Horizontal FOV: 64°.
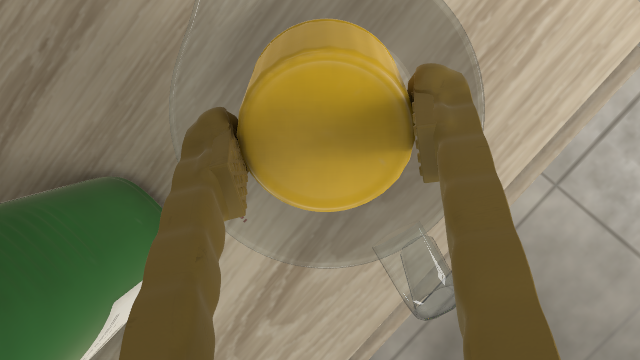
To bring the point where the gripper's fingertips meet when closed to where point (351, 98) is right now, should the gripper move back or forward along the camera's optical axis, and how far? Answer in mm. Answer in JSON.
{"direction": "back", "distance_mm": 19}

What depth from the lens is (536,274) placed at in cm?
116.0

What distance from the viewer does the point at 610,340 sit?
3.825ft

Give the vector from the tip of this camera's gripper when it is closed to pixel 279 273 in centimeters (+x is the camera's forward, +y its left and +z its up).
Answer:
(18.2, 3.0, -8.4)

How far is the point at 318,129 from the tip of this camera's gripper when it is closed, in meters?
0.014

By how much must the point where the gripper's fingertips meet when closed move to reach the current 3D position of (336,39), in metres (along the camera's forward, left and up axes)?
(-0.016, -0.003, 0.024)

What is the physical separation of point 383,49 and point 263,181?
0.202 feet

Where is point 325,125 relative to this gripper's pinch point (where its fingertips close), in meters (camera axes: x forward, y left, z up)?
(-0.014, 0.000, -0.002)

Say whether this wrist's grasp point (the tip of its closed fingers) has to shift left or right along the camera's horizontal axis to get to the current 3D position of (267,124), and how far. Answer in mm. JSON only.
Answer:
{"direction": "left", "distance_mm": 19}

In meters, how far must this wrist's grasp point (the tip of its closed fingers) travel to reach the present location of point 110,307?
0.168

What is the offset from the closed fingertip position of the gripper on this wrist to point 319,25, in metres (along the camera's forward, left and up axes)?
(0.001, 0.002, 0.033)

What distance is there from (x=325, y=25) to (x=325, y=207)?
62 millimetres

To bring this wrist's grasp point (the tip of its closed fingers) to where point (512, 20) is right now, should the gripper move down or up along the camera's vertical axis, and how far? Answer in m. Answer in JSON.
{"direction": "up", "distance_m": 0.080}

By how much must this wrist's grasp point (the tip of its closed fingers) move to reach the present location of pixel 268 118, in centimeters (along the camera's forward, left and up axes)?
(-1.5, 1.8, 0.0)

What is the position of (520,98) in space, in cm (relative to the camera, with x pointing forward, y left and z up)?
(32.4, -12.8, 5.2)

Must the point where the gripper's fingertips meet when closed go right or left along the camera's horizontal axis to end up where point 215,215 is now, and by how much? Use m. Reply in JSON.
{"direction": "left", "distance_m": 0.029}

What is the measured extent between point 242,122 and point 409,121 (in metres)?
0.052

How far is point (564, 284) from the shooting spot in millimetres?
1157

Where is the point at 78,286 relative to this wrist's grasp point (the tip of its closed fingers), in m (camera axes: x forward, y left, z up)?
(0.060, 0.112, -0.068)

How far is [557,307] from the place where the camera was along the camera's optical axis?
3.825ft
